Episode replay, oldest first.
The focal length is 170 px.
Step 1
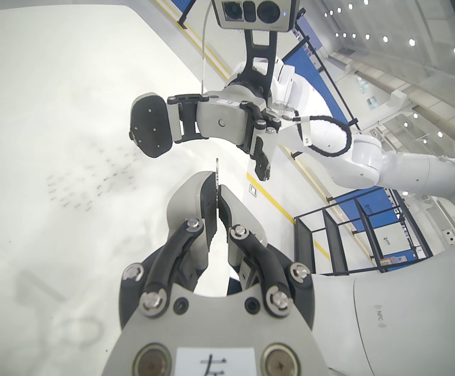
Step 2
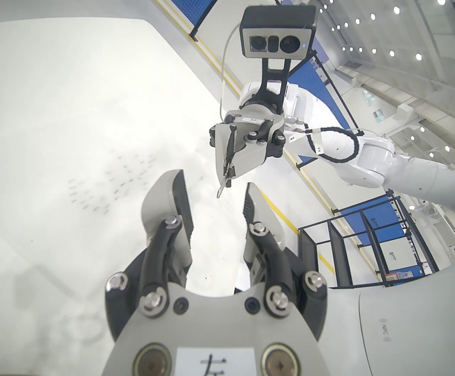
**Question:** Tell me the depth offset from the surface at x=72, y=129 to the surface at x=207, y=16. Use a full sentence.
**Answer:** How much farther the surface at x=207, y=16 is than the surface at x=72, y=129 from the camera: 2.14 m.

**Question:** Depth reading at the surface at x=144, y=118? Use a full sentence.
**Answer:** From the viewpoint of this photo, the surface at x=144, y=118 is 0.33 m away.

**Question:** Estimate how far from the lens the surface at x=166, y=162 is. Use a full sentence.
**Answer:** The surface at x=166, y=162 has a depth from the camera of 0.33 m.

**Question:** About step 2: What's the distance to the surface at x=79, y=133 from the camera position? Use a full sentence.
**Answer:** The z-distance from the camera to the surface at x=79, y=133 is 0.24 m.

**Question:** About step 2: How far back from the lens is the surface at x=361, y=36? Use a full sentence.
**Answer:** The camera sees the surface at x=361, y=36 at a depth of 4.20 m.

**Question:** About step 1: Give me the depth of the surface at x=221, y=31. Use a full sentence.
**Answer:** The camera's distance to the surface at x=221, y=31 comes out to 2.43 m.

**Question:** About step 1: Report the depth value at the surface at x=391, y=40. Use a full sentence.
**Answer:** The camera's distance to the surface at x=391, y=40 comes out to 3.79 m.

